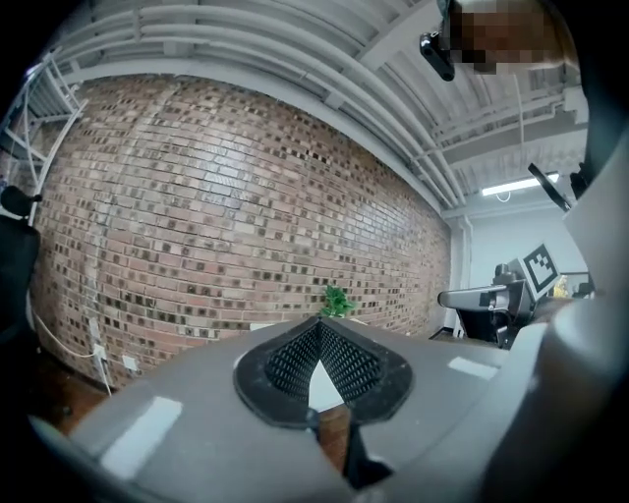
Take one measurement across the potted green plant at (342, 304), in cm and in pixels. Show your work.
Physical span ~ 19.0 cm
Edge pixels: (325, 300), (354, 307)
Span in the image = sqrt((354 - 325)**2 + (307 - 300)**2) = 30 px
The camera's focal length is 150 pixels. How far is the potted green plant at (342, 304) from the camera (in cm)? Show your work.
Depth = focal length * physical span / span in the image = 150 * 19.0 / 30 = 95.0 cm
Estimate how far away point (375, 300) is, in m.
1.270
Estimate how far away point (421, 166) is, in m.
1.496
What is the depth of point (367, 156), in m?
1.306
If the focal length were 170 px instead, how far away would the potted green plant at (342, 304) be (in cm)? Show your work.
Depth = focal length * physical span / span in the image = 170 * 19.0 / 30 = 107.7 cm
